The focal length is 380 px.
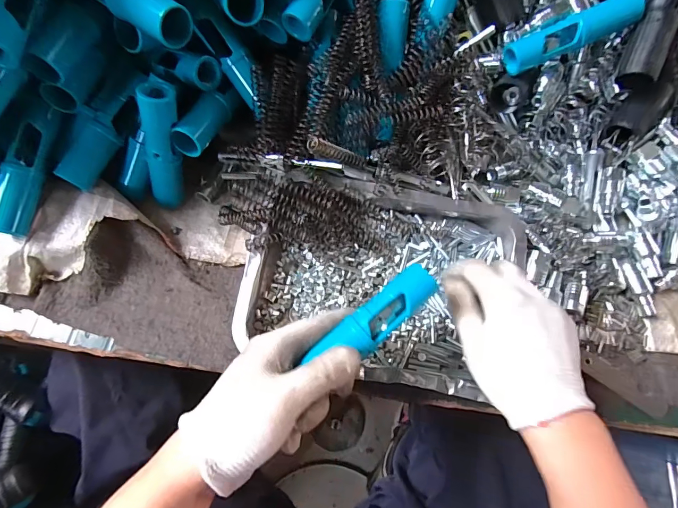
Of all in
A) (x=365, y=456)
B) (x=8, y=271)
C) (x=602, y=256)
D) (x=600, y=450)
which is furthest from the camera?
(x=365, y=456)

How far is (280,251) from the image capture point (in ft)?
1.211

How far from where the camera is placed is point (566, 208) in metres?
0.379

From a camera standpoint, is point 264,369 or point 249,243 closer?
point 264,369

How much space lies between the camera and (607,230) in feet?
1.296

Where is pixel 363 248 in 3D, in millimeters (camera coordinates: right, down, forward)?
(24, -5, 377)

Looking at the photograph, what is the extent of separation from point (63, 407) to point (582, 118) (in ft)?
2.086

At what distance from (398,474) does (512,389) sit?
30.3 centimetres

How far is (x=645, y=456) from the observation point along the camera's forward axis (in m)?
0.623

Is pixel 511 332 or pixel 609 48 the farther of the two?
pixel 609 48

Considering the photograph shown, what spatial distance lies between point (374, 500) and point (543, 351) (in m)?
0.365

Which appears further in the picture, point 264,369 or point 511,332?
point 511,332

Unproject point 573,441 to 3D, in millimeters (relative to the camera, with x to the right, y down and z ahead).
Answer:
(161, 129, 263)

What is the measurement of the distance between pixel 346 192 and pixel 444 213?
0.351 ft

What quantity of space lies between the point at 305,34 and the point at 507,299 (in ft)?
0.897

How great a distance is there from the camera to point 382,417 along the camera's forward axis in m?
0.865

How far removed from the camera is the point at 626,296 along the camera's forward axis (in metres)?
0.377

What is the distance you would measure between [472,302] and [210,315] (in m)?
0.235

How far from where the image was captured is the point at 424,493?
47.2 cm

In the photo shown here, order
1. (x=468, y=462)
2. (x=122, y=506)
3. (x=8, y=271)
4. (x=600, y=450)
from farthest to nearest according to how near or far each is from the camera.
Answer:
(x=468, y=462), (x=8, y=271), (x=600, y=450), (x=122, y=506)

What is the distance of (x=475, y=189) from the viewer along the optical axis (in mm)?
396

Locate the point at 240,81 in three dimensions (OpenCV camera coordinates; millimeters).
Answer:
(-90, -159, 351)

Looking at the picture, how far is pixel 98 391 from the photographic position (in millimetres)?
407
